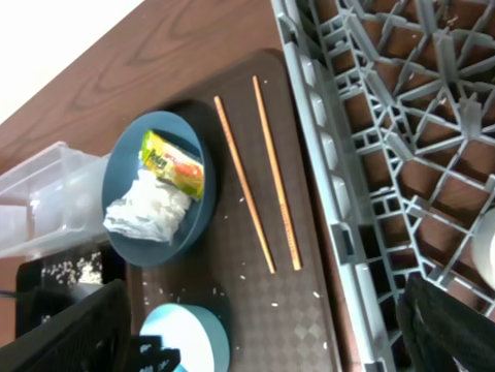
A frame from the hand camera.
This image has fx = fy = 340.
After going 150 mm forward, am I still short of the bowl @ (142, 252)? yes
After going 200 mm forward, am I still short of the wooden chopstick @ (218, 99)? yes
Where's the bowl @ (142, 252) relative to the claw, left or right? left
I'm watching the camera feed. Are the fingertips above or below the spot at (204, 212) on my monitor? below
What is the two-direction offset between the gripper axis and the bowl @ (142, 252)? left 159 mm and down 198 mm
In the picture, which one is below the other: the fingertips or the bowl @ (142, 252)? the fingertips
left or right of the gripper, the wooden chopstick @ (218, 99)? left
